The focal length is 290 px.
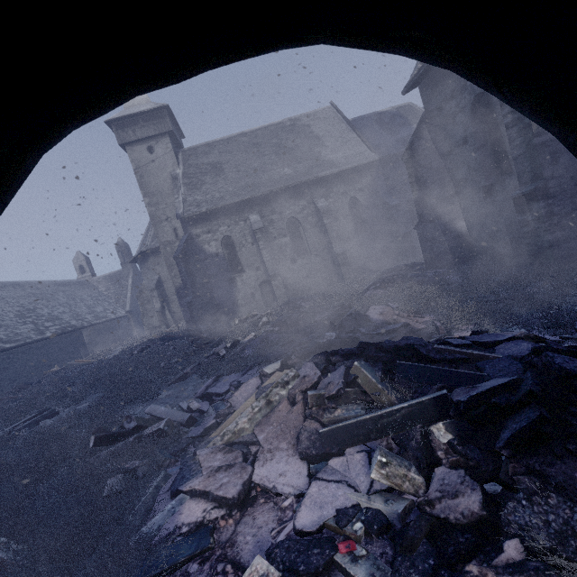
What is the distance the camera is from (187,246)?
694 inches

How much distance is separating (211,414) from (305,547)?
11.2 ft

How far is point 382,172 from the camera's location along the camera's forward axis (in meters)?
19.5

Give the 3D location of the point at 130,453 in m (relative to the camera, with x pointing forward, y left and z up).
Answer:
(3.93, 2.15, -2.25)

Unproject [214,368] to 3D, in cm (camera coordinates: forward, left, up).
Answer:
(770, 199, -213)

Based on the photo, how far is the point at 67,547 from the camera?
249 cm

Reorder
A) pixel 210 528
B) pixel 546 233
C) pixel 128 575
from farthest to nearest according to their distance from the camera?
pixel 546 233
pixel 210 528
pixel 128 575

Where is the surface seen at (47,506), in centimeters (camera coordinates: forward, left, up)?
(363, 304, -274)

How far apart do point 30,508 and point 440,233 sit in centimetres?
1302

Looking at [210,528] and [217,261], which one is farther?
[217,261]

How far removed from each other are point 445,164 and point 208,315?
1437cm

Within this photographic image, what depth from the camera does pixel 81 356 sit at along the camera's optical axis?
23844 millimetres

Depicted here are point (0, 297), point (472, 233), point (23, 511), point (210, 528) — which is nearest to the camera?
point (210, 528)

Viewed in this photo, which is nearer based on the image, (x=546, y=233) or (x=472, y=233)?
(x=546, y=233)

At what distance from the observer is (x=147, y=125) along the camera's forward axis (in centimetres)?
1994

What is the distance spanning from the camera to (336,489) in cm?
261

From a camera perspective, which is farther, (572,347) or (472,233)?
(472,233)

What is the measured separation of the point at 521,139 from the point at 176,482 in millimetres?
9279

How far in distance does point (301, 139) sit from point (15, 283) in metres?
29.7

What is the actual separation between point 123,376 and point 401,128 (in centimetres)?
2295

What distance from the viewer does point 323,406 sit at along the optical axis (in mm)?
3596

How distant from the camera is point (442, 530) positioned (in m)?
2.03

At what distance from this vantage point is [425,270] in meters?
11.6
